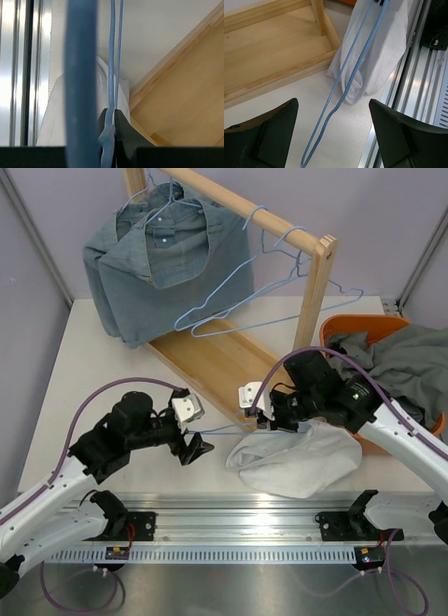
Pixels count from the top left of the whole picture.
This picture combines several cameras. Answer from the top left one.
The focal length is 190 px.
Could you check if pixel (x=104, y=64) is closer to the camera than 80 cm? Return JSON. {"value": true}
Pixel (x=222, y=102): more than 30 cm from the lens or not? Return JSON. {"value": true}
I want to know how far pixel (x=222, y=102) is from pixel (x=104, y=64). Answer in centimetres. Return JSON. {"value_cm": 27.2}
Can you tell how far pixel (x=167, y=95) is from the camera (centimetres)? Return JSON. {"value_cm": 39.1}
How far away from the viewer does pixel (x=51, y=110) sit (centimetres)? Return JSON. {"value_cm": 35.6}
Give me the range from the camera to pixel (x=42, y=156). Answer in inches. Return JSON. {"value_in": 1.3}
